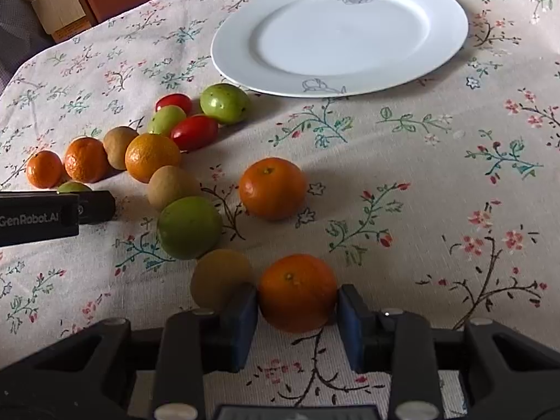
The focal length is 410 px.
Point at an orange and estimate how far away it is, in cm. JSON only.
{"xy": [299, 288], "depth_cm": 13.5}
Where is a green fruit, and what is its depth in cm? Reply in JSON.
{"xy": [189, 223], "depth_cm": 18.9}
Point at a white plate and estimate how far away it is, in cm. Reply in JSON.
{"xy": [345, 32], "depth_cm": 30.6}
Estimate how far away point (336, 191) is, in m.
0.211
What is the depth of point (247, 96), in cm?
25.8
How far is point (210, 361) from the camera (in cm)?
9.3
